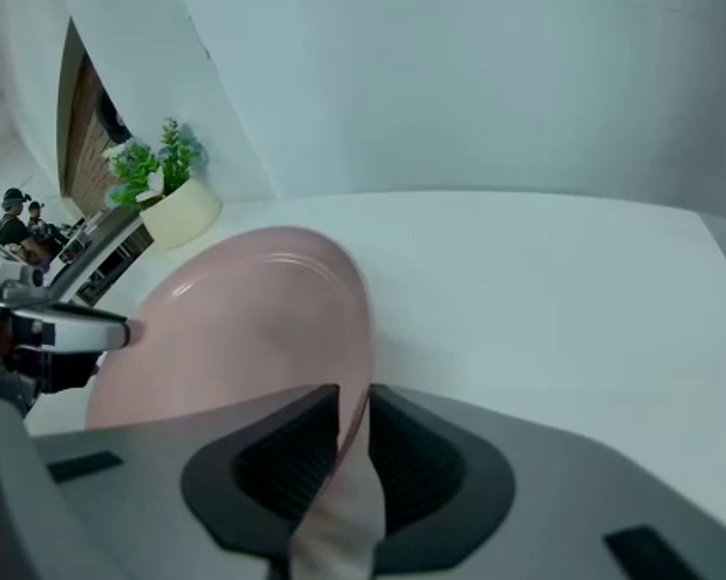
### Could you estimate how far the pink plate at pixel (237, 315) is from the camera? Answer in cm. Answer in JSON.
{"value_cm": 18.5}

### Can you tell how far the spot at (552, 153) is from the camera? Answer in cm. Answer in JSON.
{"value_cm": 19.5}

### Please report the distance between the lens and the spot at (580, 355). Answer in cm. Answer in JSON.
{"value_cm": 11.5}

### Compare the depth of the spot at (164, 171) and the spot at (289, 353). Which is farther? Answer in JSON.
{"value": "spot at (164, 171)"}

